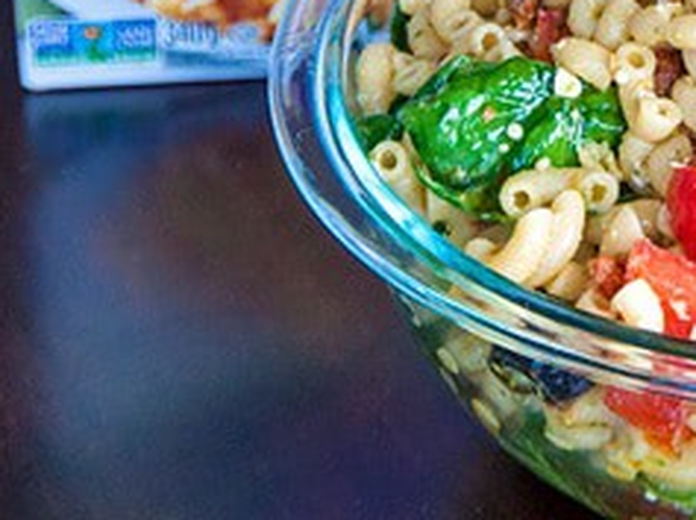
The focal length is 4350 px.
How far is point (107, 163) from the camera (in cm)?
93.6
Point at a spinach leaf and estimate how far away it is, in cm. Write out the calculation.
Pixel: (500, 127)
Opposite edges: (412, 142), (618, 107)
Apparent size = √((618 - 412)² + (142 - 107)²) = 209 px
True size ≈ 4.0 cm
Depth = focal length · true size / apparent size = 4350 · 4.0 / 209 = 83.3 cm
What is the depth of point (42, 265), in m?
0.903
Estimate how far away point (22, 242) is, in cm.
90.9
